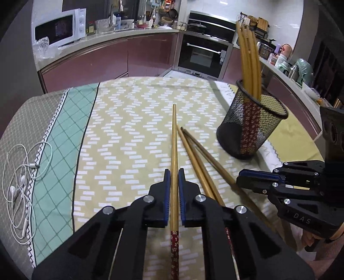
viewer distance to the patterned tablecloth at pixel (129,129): 199 millimetres.
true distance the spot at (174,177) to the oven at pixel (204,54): 2306 millimetres.
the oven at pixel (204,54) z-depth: 1840 millimetres.
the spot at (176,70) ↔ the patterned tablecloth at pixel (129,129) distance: 2344 millimetres.
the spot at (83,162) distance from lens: 149 millimetres.
